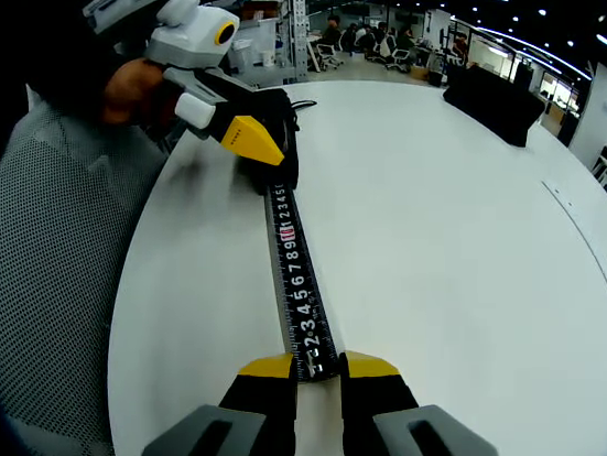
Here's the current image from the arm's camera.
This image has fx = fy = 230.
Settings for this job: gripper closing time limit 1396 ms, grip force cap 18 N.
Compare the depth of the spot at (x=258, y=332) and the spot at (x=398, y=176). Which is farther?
spot at (x=398, y=176)
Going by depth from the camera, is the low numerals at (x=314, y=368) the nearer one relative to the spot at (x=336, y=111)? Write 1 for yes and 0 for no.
1
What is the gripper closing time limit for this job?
1396 ms
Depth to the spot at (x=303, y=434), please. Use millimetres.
89
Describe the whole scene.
A white table fills most of the view, with a black tape measure pulled out across it between two gripping devices, one of them held by a person's hand. A grey mesh surface is on the left and a black object sits on the far side of the table. Behind it is a large indoor space with people seated and ceiling lights.
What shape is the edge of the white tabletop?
Curved, as seen here
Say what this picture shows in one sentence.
A gripper with yellow-tipped jaws holds the end of a black tape measure stretched over a white table, while a second handheld device is at the other end.
